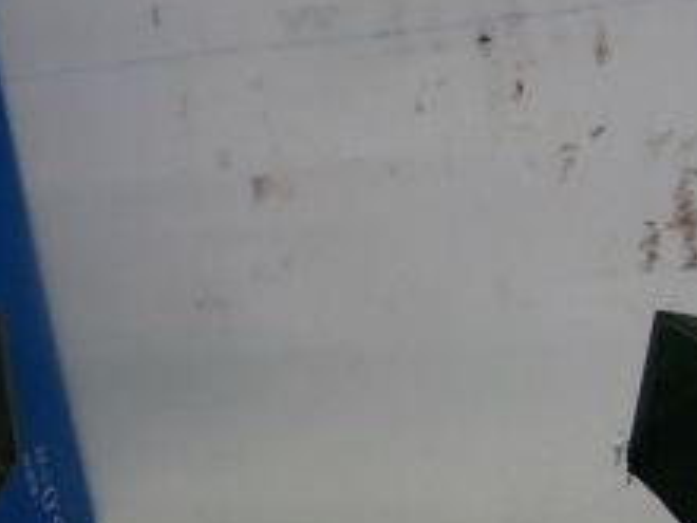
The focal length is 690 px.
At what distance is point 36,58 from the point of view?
7.94 inches

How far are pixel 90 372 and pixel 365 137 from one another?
0.120m

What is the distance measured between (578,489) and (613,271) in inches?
2.96

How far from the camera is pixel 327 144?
0.689ft

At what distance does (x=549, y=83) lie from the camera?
0.682ft

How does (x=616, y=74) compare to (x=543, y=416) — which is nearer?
(x=616, y=74)

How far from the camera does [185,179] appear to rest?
0.693 feet

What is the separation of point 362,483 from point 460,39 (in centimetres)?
14.6

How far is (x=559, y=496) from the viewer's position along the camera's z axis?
0.239m

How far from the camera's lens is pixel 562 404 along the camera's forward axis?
23.1 centimetres

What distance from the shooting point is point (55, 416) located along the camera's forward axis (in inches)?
8.46

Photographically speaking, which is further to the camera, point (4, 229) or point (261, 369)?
point (261, 369)

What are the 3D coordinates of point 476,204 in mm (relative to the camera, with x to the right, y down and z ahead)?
(37, -17, 215)

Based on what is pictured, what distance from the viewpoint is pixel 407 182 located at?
21.3 centimetres

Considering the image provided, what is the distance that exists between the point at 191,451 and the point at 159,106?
117mm

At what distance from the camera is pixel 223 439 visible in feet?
0.761

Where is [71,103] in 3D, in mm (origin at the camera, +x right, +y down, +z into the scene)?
(-86, -49, 205)

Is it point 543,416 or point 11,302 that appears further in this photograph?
point 543,416

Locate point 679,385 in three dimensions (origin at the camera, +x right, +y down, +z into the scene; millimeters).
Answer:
(41, 16, 92)

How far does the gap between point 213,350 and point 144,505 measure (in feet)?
0.219

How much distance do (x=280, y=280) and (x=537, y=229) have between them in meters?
0.079
